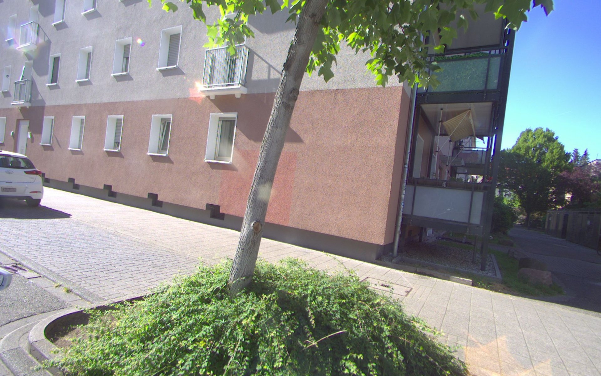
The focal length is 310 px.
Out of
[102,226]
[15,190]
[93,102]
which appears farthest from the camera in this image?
[93,102]

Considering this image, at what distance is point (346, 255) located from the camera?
7.15 m

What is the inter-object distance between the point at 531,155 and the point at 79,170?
48084 millimetres

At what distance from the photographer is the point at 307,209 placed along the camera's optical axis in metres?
7.48

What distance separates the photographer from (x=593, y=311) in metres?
5.24

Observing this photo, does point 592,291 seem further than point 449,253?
No

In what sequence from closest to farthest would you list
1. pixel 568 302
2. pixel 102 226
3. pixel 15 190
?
pixel 568 302 → pixel 102 226 → pixel 15 190

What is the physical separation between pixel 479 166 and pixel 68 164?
797 inches

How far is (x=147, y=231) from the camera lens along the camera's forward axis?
294 inches

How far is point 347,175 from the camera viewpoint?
7022mm

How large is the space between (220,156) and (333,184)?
4320 millimetres

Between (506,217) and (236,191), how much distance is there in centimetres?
1936

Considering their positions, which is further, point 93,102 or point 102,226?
point 93,102

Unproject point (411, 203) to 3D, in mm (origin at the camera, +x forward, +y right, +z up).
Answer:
(7397, 2621, -157)

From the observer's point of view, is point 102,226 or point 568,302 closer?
point 568,302

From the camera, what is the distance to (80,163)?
13.0 metres

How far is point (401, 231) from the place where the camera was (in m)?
7.21

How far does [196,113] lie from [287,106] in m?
8.21

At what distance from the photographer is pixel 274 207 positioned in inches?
314

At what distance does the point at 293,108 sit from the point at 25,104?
19.6m

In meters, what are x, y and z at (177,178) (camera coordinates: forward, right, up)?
(9.89, -3.98, 0.55)

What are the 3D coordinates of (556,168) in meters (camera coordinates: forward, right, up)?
(39.43, 32.49, 3.40)

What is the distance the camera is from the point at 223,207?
8841mm
